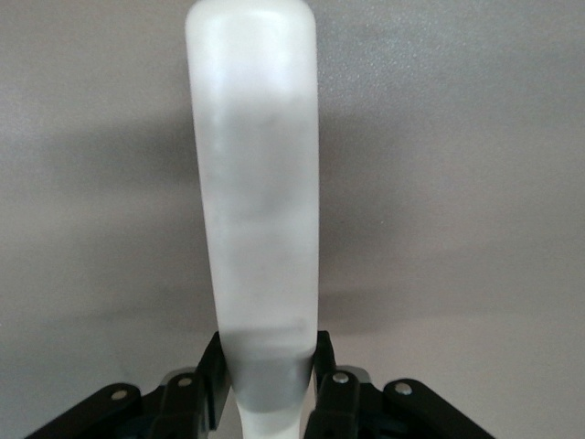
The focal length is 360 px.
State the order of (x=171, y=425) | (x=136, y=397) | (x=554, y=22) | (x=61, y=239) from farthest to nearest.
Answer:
(x=61, y=239)
(x=554, y=22)
(x=136, y=397)
(x=171, y=425)

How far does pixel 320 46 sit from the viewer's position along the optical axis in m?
0.146

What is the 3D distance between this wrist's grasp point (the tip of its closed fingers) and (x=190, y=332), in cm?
5.4

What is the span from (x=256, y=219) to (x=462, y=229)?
0.112m

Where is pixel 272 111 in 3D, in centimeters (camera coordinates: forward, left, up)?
(9.4, 0.6, 2.9)

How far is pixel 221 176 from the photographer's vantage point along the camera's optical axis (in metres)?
0.101

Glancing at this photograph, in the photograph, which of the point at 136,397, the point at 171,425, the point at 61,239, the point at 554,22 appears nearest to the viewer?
the point at 171,425

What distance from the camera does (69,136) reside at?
0.160 metres

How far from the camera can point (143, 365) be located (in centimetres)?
20.0

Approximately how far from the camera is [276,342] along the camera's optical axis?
123 millimetres

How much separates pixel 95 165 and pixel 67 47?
0.050m

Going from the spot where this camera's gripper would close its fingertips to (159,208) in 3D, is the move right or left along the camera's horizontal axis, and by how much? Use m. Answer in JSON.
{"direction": "left", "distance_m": 0.054}

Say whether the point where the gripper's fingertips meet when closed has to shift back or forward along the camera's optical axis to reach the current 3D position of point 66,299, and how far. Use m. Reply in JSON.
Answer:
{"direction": "forward", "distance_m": 0.024}

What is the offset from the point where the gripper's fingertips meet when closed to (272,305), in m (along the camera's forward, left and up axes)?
(-0.047, -0.004, 0.032)

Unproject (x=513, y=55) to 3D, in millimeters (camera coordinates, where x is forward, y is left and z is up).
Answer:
(145, -91, 69)

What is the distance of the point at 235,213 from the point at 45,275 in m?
0.141

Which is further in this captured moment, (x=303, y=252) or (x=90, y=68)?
(x=90, y=68)

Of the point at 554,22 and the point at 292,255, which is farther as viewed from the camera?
the point at 554,22

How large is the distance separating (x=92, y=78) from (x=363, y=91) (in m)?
0.117

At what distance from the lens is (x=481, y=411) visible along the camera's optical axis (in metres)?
0.204

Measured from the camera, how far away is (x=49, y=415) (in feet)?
0.699

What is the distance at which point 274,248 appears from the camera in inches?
4.30

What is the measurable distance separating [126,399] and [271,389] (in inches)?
1.96

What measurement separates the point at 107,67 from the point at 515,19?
17.0cm

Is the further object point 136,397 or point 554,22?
point 554,22

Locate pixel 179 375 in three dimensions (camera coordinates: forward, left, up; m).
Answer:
(0.119, 0.039, -0.052)

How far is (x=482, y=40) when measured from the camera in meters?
0.144
